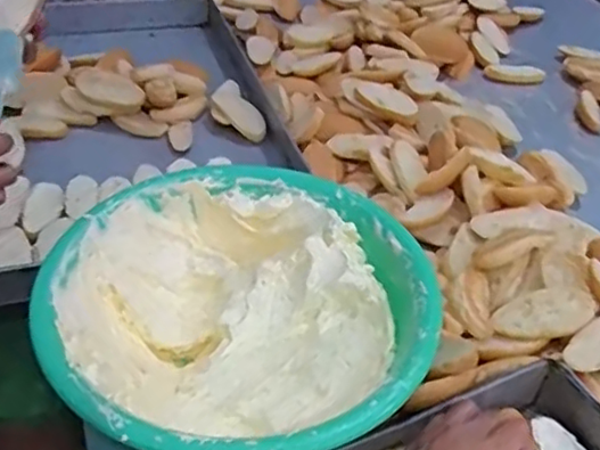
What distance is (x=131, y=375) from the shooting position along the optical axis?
20.61 inches

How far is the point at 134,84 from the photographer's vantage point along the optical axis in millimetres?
864

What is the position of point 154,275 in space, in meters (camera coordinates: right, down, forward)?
(-0.132, 0.045, 0.611)

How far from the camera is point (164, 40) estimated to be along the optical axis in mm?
1107

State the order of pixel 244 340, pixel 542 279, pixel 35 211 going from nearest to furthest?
pixel 244 340 → pixel 542 279 → pixel 35 211

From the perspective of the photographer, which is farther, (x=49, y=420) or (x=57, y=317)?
(x=49, y=420)

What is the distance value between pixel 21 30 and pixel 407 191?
0.442 meters

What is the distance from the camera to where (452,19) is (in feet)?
3.696

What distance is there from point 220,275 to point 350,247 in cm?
12.6

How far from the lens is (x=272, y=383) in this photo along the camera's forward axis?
55.5 centimetres

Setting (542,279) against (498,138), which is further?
(498,138)

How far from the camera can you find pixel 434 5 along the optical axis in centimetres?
113.5

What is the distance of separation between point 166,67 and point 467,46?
1.563 feet

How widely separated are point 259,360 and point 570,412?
0.854ft

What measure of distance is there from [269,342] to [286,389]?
48 mm

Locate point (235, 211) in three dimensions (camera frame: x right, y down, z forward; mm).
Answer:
(-61, -13, 632)

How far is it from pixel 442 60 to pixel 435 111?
21.4 centimetres

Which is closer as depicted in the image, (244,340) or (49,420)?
(244,340)

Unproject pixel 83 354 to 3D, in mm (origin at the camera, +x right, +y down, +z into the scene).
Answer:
(-155, 93, 486)

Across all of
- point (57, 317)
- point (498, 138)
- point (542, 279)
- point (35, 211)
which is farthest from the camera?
point (498, 138)

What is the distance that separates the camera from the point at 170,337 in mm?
602

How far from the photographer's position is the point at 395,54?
3.291ft

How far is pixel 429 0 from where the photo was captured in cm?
114.8
